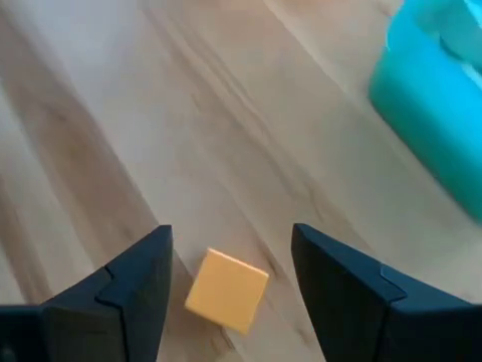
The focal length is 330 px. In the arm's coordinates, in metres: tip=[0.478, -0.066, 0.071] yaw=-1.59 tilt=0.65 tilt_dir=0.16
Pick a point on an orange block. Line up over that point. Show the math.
Orange block: at (225, 292)
Spot straight below the gripper: (241, 252)
Offset right in the image ≈ -0.008 m
Offset up in the image ≈ -0.019 m
Image right, in the arm's axes = (cos(yaw), sin(yaw)) = (cos(-1.59), sin(-1.59)) = (-0.019, -1.000)
Image up, in the arm's axes = (-sin(yaw), cos(yaw)) = (1.000, -0.019)
Move = offset right · image right + offset up · image up = -0.008 · (-0.019, -1.000) + (-0.019) · (1.000, -0.019) = (-0.019, 0.008) m
New position = tip + move = (0.478, -0.066) + (-0.019, 0.008) = (0.459, -0.058) m
Length of the move = √((-0.019)² + 0.008²) = 0.021 m
Lined up already (within 0.02 m)? 0.021 ≥ 0.02, so no
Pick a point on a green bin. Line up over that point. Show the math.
Green bin: at (454, 131)
Spot straight below the gripper: (241, 252)
Offset right in the image ≈ 0.099 m
Offset up in the image ≈ 0.051 m
Image right, in the arm's axes = (cos(yaw), sin(yaw)) = (cos(-1.59), sin(-1.59)) = (-0.019, -1.000)
Image up, in the arm's axes = (-sin(yaw), cos(yaw)) = (1.000, -0.019)
Move = offset right · image right + offset up · image up = 0.099 · (-0.019, -1.000) + 0.051 · (1.000, -0.019) = (0.049, -0.100) m
New position = tip + move = (0.478, -0.066) + (0.049, -0.100) = (0.527, -0.166) m
Length of the move = √(0.049² + (-0.100)²) = 0.111 m
Lined up already (within 0.02 m)? 0.111 ≥ 0.02, so no
